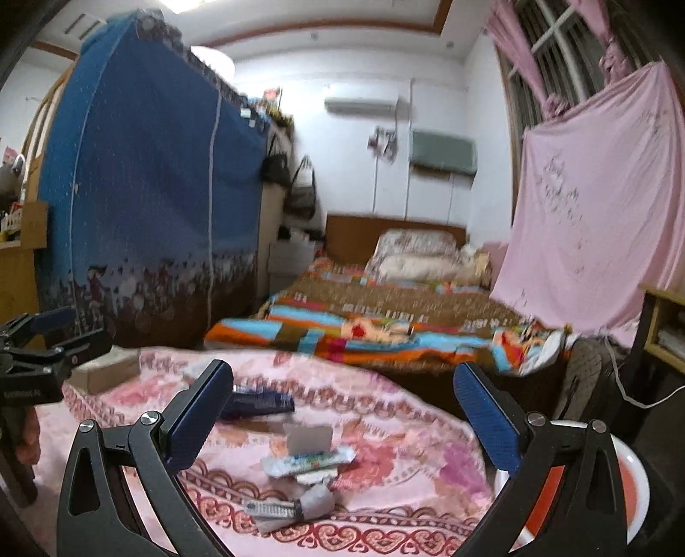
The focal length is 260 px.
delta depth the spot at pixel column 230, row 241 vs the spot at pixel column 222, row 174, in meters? 0.20 m
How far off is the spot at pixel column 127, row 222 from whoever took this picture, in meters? 0.69 m
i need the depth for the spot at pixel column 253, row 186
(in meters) 1.74 m
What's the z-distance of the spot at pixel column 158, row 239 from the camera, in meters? 0.87 m
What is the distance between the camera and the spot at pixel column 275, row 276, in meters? 2.31 m
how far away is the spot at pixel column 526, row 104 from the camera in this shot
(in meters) 1.22 m
